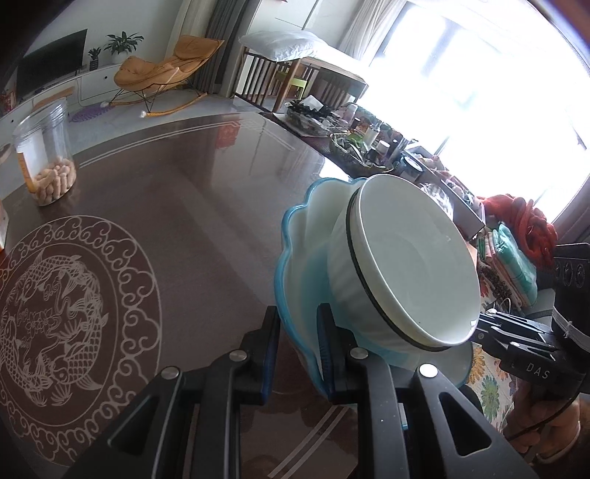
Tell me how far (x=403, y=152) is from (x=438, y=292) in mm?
871

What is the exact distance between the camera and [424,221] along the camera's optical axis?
15.3cm

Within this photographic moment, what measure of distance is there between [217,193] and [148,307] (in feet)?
0.691

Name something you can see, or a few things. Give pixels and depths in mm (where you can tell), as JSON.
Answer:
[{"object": "scalloped blue-edged plate", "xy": [295, 236]}, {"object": "brown glass-topped table", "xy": [207, 206]}, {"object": "white ribbed bowl", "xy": [406, 265], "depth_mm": 141}]

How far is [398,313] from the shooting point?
0.296ft

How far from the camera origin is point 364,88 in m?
2.253

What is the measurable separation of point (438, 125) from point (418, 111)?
1.027 feet

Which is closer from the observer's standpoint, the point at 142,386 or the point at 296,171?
the point at 142,386

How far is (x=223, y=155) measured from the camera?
0.410 m

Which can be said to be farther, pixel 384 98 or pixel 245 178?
pixel 384 98

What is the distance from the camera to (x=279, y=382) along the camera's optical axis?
212mm

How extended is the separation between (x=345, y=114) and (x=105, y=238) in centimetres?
102.7

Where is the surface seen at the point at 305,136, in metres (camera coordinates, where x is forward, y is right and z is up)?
(0.761, 0.028, 0.432)

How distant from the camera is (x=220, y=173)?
0.374m

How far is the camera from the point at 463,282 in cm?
13.5

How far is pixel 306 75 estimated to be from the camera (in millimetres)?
2144

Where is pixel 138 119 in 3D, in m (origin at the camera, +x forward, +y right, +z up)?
(1.131, -1.167, 0.980)

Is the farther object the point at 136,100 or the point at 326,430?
the point at 136,100
